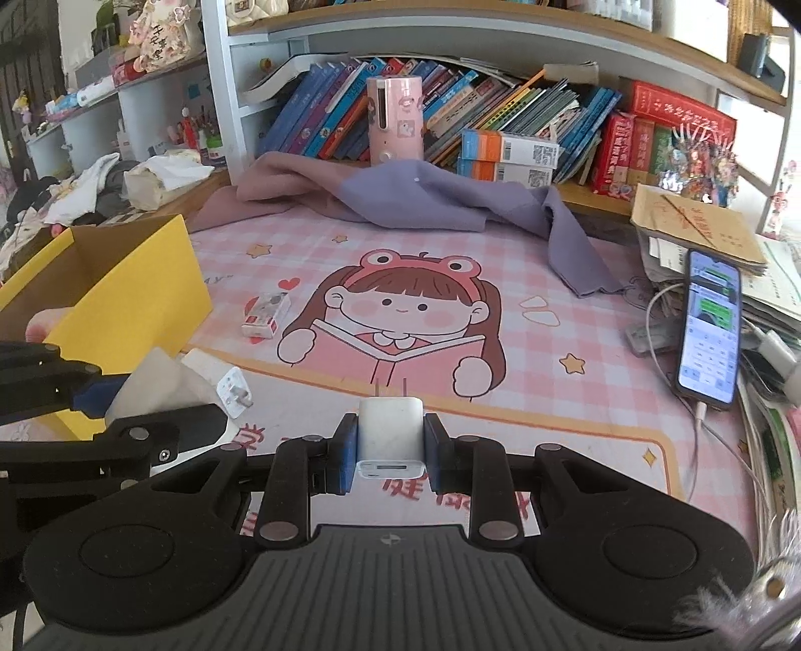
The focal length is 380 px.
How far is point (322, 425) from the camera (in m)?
0.277
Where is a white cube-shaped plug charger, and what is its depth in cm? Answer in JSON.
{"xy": [391, 433], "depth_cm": 12.9}
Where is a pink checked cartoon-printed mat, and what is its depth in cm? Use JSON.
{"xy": [551, 351], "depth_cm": 32.4}
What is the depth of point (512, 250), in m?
0.456
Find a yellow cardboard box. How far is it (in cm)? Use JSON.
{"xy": [130, 296], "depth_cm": 26.5}
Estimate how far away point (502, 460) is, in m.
0.083
